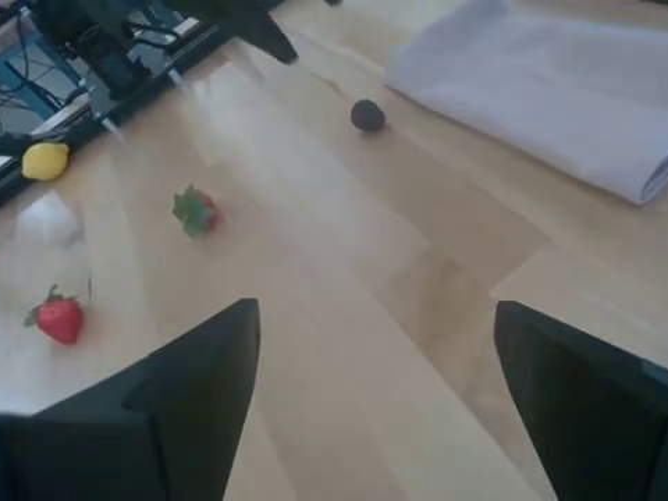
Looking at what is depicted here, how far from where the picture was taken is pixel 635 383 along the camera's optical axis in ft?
0.22

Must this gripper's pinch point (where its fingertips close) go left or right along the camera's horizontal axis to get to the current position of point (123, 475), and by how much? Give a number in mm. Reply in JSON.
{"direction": "left", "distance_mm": 35}

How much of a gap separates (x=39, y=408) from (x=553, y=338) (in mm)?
381

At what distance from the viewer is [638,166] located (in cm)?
23.2

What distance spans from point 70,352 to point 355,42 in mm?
399

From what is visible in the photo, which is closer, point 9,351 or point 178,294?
point 178,294

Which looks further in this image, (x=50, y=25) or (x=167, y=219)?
(x=50, y=25)

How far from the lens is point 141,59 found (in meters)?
0.63

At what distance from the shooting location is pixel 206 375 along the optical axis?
0.07 metres

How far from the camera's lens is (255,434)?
0.25m

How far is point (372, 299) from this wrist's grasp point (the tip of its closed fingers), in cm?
16.4

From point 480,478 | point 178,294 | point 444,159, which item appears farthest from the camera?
point 178,294

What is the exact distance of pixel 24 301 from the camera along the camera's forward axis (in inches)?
17.39

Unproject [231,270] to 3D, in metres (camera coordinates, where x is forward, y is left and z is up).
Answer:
(0.341, 0.076, -0.015)

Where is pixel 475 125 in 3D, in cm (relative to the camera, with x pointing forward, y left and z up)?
(31.7, -10.0, 8.8)

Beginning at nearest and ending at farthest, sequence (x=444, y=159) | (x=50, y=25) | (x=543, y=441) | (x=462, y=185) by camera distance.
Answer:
(x=543, y=441) < (x=462, y=185) < (x=444, y=159) < (x=50, y=25)

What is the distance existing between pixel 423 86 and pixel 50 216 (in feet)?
1.47

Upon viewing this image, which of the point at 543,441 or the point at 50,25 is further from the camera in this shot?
the point at 50,25

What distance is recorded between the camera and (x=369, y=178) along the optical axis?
338 millimetres

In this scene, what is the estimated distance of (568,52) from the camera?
0.31m

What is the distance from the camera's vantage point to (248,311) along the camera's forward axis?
9.7 centimetres

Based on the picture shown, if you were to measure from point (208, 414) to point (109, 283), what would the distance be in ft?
1.22

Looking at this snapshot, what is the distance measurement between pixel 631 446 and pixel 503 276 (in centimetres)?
18.8

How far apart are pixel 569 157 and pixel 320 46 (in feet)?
1.10

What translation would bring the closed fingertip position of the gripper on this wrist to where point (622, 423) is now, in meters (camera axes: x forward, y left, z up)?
(-0.042, -0.031, -0.007)

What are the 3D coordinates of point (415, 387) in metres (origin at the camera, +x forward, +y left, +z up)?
(0.229, -0.041, -0.070)

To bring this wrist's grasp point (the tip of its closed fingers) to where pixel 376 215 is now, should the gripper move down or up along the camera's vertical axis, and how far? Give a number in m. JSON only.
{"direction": "up", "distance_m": 0.043}
